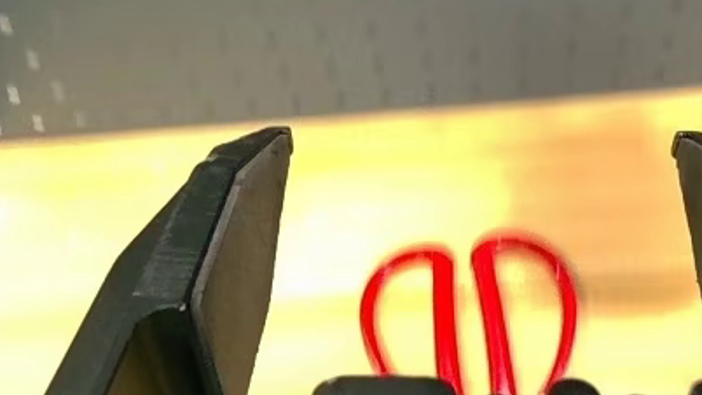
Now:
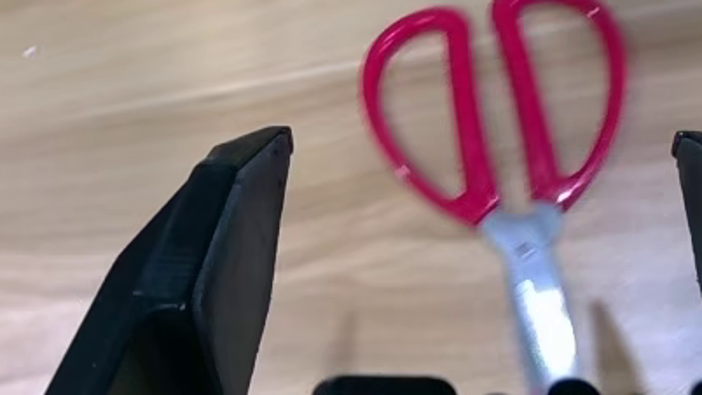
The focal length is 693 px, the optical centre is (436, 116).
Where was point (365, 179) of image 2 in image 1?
hidden
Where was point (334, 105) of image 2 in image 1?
[335, 318]
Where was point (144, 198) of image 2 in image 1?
hidden
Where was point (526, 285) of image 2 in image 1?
out of view
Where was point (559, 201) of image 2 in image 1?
out of view
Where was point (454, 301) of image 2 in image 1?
out of view
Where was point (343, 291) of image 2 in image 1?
out of view
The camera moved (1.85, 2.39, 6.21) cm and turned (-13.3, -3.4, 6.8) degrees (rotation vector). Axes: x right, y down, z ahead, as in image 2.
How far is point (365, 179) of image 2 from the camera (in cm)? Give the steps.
Match in image 1: hidden, so can't triangulate
Depth ≈ 24.0 cm
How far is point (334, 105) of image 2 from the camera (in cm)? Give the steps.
Match in image 1: (335, 318)
Lens distortion: small
Corrected for the turn = (335, 318) rotated by (13.3, 3.4, -6.8) degrees = (394, 159)
Parallax in x = 394 - 334 = 60 px
Pixels from centre = 394 - 436 = -42 px
Depth = (focal length · move right - pixels from centre · move ahead) / parallax = (693 · 1.85 - (-42) · 6.21) / 60 = (1282.05 - (-260.82)) / 60 = 1542.87 / 60 = 25.7 cm
